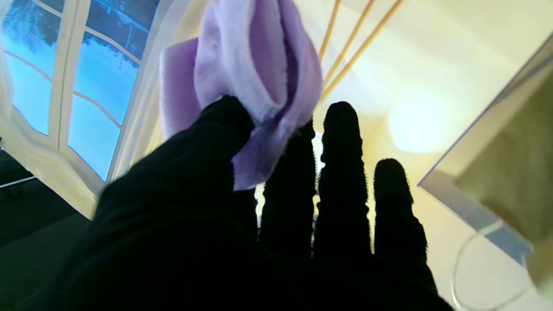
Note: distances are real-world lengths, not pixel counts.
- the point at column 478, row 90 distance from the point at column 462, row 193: 0.208 m
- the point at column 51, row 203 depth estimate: 2.699 m
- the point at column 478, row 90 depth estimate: 0.436 m
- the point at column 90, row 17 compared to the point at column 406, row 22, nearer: The point at column 406, row 22
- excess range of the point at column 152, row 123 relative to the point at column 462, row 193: 0.191 m
